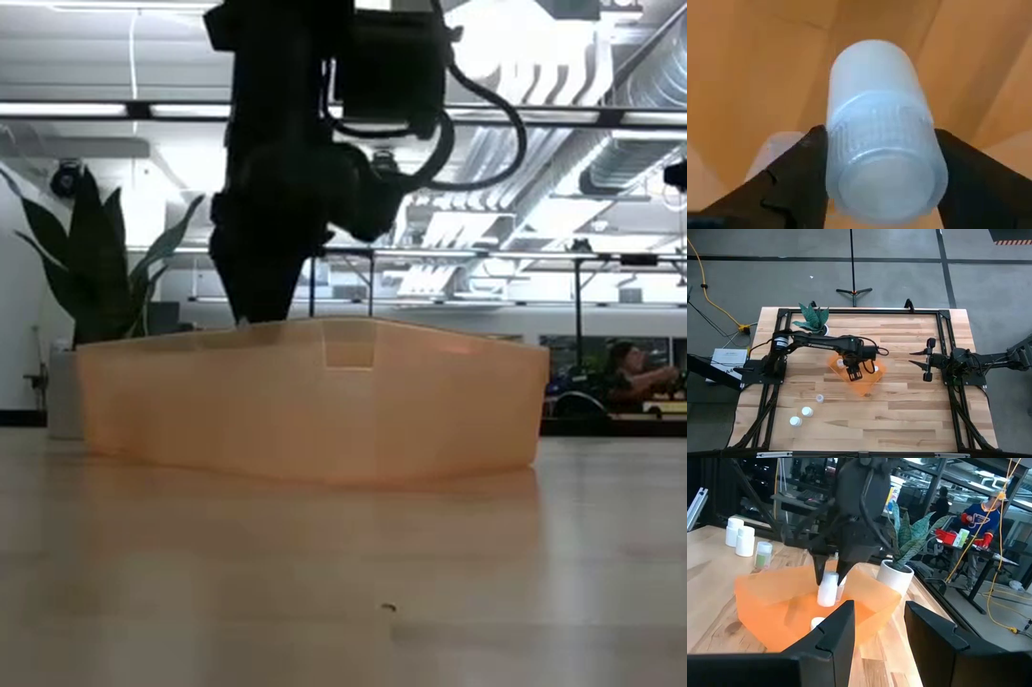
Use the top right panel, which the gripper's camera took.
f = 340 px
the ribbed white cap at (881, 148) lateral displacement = left 0.003 m
